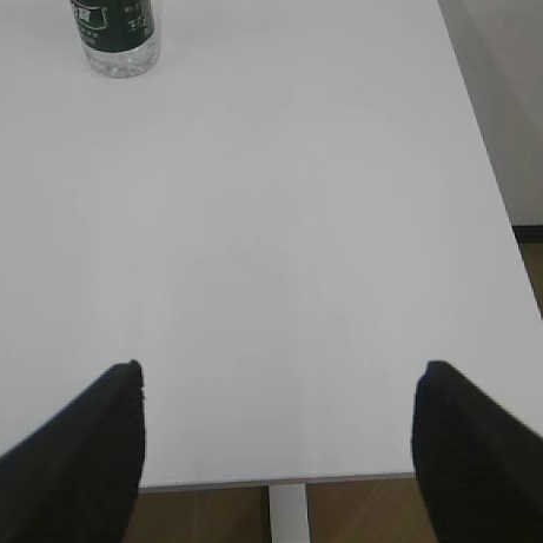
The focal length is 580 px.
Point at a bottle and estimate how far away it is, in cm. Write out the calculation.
Pixel: (117, 35)
Opposite edges: (80, 39), (159, 39)
Apparent size = 159 − 80 = 79 px
Physical size ≈ 5.7 cm
Depth = focal length × physical size / apparent size = 580 × 5.7 / 79 = 41.8 cm
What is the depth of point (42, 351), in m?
0.339
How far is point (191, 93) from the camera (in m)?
0.455
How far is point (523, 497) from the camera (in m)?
0.078
